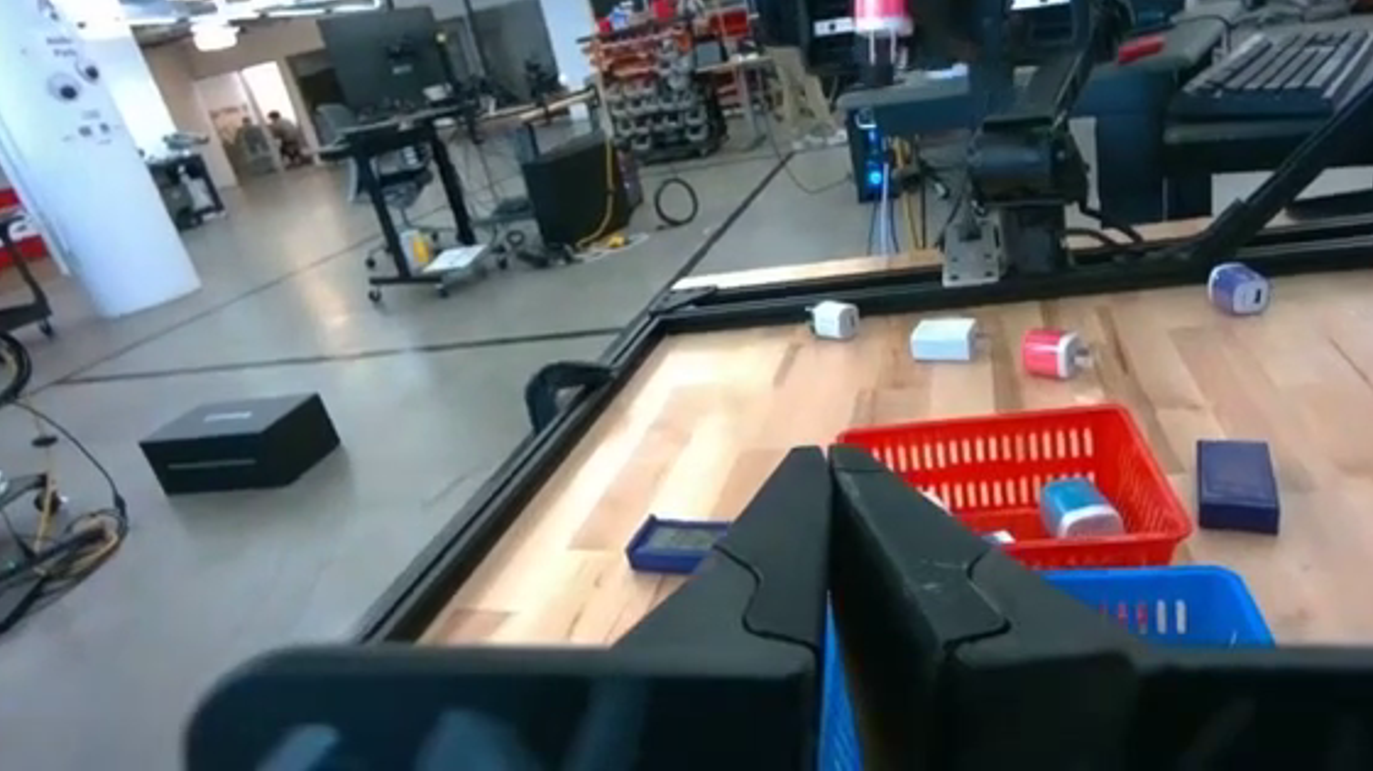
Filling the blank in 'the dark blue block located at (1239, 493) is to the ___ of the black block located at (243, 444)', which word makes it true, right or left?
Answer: right
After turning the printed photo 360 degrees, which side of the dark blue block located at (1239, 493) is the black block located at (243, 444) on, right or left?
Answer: left
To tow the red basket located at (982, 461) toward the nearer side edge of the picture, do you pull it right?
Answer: yes
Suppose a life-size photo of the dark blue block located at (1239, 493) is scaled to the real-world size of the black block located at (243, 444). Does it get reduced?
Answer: no
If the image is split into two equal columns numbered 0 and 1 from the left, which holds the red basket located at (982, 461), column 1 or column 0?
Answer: column 1
